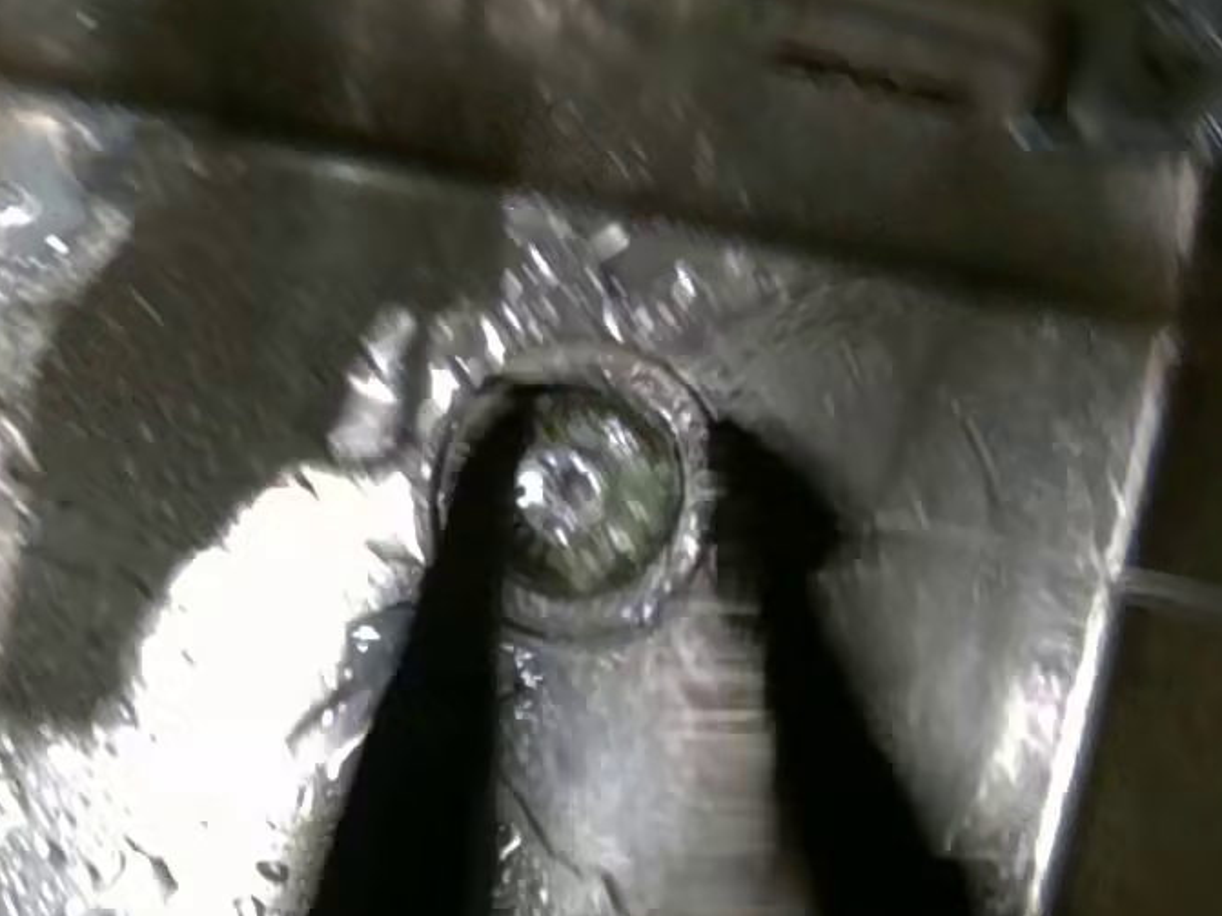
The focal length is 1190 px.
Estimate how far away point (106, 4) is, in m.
0.32
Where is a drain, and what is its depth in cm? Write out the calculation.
Position in the image: (609, 472)
Opposite edges: (569, 348), (569, 636)
Size in pixels = 636 - 348 = 288 px
True size ≈ 11.1 cm
Distance = focal length × true size / size in pixels = 1190 × 11.1 / 288 = 45.9 cm
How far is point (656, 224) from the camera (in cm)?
43.7
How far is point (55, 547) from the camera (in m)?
0.42
